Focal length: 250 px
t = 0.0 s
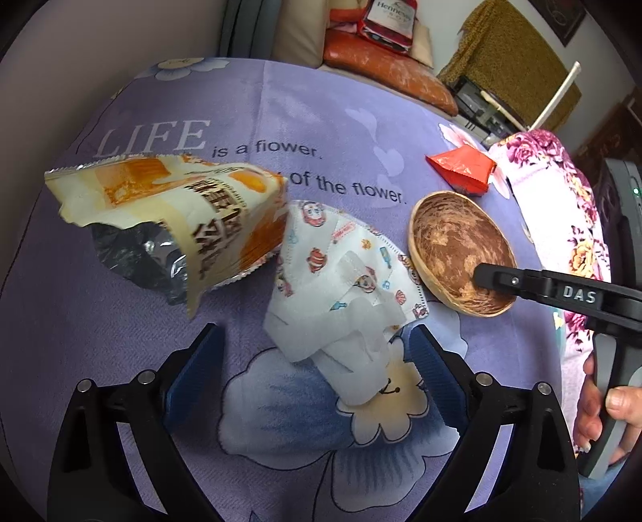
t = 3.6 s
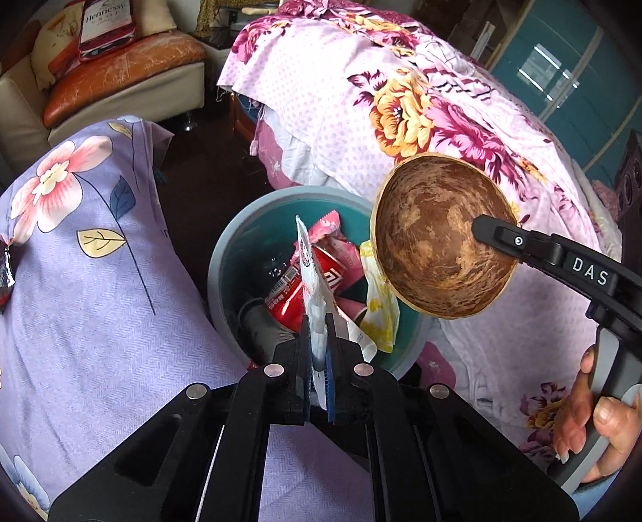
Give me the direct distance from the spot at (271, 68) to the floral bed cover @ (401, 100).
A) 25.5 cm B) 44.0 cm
A

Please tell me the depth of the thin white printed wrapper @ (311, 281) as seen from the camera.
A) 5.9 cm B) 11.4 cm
B

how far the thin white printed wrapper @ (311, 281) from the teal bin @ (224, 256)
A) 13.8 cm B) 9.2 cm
A

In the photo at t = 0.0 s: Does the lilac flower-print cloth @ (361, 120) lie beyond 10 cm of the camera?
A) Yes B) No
A

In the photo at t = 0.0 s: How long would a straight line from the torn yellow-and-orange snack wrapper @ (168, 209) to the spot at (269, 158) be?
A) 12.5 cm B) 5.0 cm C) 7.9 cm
A

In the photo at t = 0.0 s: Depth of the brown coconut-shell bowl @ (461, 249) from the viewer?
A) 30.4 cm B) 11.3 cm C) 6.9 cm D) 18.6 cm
D

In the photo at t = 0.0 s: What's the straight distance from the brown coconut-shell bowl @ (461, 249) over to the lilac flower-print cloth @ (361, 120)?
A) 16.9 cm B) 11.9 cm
A

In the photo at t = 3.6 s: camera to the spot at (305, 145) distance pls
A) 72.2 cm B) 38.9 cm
B

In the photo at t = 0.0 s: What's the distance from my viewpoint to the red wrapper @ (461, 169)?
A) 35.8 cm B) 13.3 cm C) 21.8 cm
C

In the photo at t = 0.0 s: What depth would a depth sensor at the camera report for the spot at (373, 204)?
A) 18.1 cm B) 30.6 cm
A

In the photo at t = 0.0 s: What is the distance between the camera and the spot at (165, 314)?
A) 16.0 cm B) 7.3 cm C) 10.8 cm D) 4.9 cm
C

